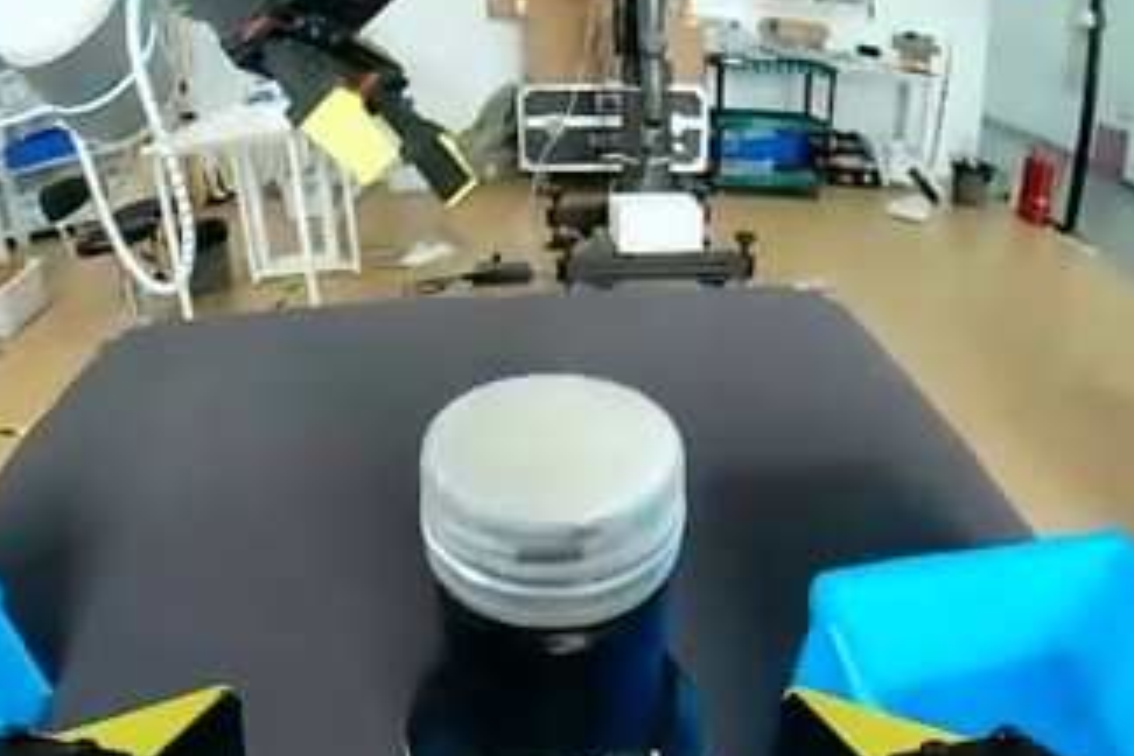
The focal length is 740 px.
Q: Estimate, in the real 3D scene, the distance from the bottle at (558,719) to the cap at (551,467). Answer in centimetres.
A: Close to 4 centimetres.
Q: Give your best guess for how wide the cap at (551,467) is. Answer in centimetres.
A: 4 centimetres, roughly.
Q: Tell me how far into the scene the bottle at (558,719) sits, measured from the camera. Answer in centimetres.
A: That's 12 centimetres.
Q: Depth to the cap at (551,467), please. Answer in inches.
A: Maybe 4 inches.
